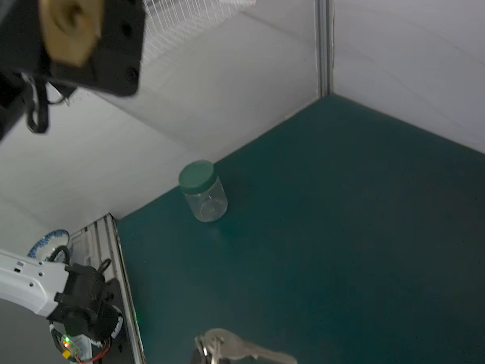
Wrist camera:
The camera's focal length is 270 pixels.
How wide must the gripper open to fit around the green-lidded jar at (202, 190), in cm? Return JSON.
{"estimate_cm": 8.0}
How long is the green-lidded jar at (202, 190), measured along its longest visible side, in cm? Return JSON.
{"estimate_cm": 12.9}
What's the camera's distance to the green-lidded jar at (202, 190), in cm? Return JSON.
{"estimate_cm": 54.8}
